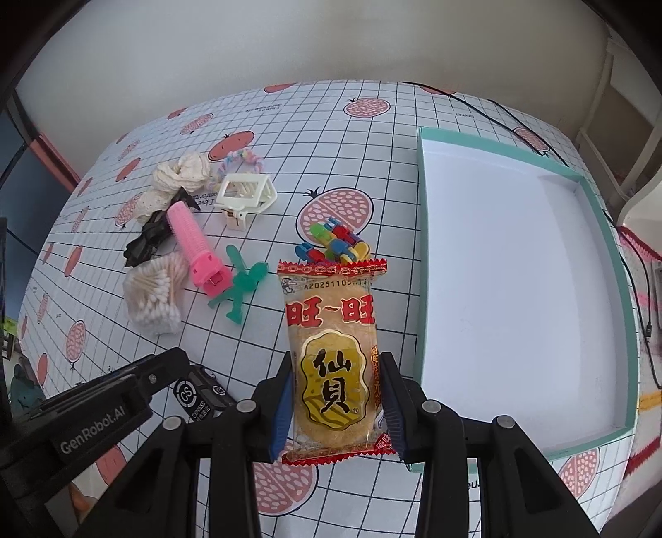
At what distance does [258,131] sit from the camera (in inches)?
11.75

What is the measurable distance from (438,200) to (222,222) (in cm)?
20.9

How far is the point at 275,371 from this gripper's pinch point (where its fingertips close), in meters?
0.063

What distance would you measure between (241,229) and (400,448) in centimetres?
21.8

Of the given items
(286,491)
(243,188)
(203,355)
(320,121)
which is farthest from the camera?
(320,121)

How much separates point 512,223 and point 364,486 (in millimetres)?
249

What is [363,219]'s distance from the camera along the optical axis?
21.2 centimetres

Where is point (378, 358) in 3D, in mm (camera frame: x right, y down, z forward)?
(19, 30, 111)

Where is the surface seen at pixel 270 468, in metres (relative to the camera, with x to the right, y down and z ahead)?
(-0.046, 0.123, 0.143)

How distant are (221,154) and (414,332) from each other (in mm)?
327

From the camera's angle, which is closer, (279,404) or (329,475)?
(279,404)

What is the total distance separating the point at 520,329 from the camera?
0.156 meters

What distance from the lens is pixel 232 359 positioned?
6.98 inches

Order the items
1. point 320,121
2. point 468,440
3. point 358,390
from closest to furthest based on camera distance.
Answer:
point 468,440 → point 358,390 → point 320,121

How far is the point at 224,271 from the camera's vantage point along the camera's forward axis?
190 millimetres

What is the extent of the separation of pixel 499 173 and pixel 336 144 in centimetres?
18.9

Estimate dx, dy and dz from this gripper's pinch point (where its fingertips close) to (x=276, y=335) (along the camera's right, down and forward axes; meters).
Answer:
(-0.044, -0.005, 0.052)

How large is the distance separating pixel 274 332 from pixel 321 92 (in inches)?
15.58

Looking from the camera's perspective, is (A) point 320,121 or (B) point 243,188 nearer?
(B) point 243,188

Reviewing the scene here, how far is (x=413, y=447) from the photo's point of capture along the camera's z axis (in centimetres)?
6.5

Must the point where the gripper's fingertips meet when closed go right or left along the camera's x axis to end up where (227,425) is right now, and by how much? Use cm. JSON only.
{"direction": "left", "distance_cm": 3.5}

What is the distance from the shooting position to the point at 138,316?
169mm

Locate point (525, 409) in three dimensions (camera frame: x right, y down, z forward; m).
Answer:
(0.139, 0.086, 0.133)

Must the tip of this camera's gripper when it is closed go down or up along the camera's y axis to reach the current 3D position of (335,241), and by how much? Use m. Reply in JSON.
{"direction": "up", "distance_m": 0.068}

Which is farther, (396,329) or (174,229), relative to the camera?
(174,229)

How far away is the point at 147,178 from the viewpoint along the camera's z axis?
30.9 cm

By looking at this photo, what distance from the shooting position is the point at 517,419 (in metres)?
0.132
